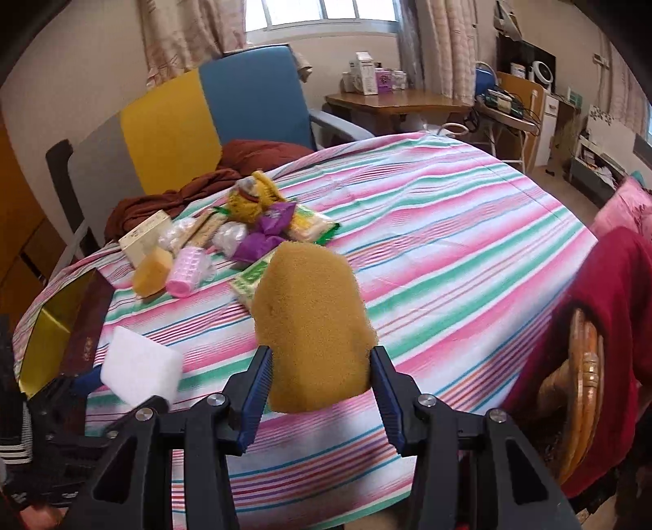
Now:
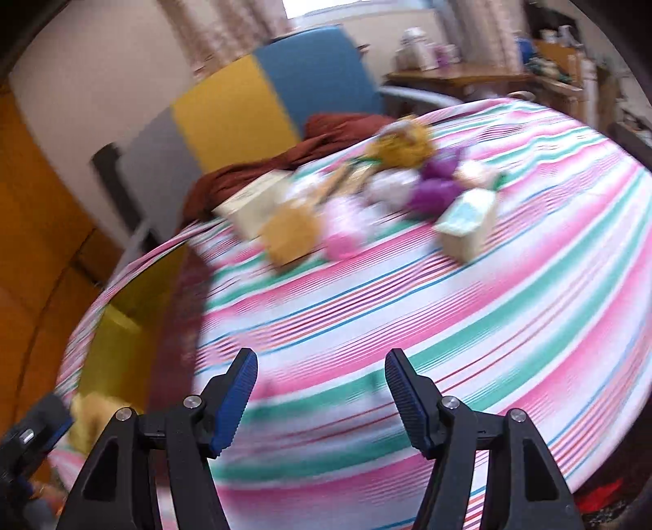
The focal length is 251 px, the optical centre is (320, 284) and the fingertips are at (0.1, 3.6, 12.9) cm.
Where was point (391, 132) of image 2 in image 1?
[236, 188]
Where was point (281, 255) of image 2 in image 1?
[140, 292]
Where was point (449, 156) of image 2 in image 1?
[276, 213]
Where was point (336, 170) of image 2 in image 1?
[200, 217]
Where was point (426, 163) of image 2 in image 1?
[258, 218]
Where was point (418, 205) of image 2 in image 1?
[238, 258]
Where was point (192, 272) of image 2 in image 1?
[99, 290]
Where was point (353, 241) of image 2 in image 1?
[184, 286]
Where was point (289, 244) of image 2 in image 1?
[143, 285]
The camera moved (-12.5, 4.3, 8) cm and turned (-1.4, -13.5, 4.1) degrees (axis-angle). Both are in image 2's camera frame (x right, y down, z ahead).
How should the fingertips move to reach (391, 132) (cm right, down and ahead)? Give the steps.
In image 1: (236, 188)
Lens distortion: too large to triangulate
Estimated depth ≈ 23.7 cm
Right of the camera ≈ 8.1 cm
Down from the camera ≈ -17.2 cm
Offset = (right, down, depth) − fingertips = (8.1, -17.2, 23.7) − (0.1, 3.6, 12.9) = (8.0, -20.8, 10.8) cm
Is that point where the fingertips would close? no
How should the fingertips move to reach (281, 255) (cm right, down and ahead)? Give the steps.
In image 1: (140, 292)
Lens distortion: too large to triangulate
Estimated depth ≈ 23.2 cm
Right of the camera = (x − centre x) × depth ÷ focal length = (281 − 320) × 23.2 ÷ 251 = -3.6 cm
Down from the camera = (y − centre y) × depth ÷ focal length = (255 − 284) × 23.2 ÷ 251 = -2.7 cm
Offset = (right, down, depth) − fingertips = (-3.6, -2.7, 23.2) − (0.1, 3.6, 12.9) = (-3.7, -6.3, 10.3) cm
Is that point where the fingertips would close? no
